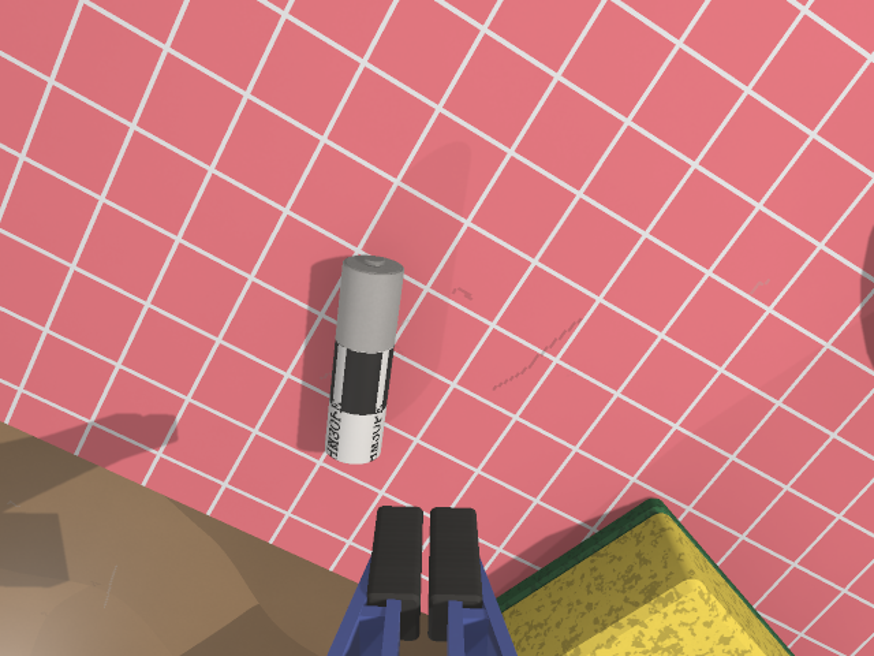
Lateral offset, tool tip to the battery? Maybe 0.6 inches to the left.
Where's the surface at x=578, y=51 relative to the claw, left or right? Right.
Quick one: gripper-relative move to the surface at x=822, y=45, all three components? Move 3.4 inches to the right, 2.7 inches up and 3.1 inches forward.
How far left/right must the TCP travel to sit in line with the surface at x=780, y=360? 3.5 inches to the right or so.
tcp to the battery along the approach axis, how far Looks like 2.6 inches.
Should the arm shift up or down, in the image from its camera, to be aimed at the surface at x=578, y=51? Needs to go up.
